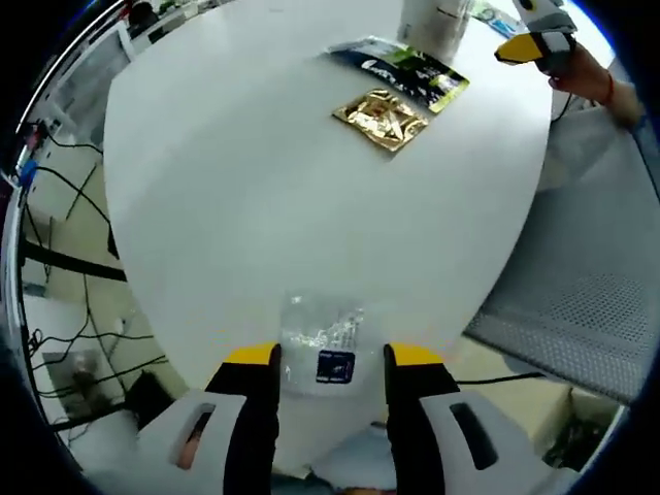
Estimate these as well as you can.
Quick sanity check: the gold sachet located at column 380, row 117 more than 40 cm out from the camera?
Nope
How much is the distance from the surface at column 439, row 368 to the gold sachet located at column 380, row 117 (centimetres)? Digits only.
17.9
What is the range offset of the dark green sachet located at column 413, row 67 behind the surface at column 194, row 332 (centimetres)? Digits only.
5.2
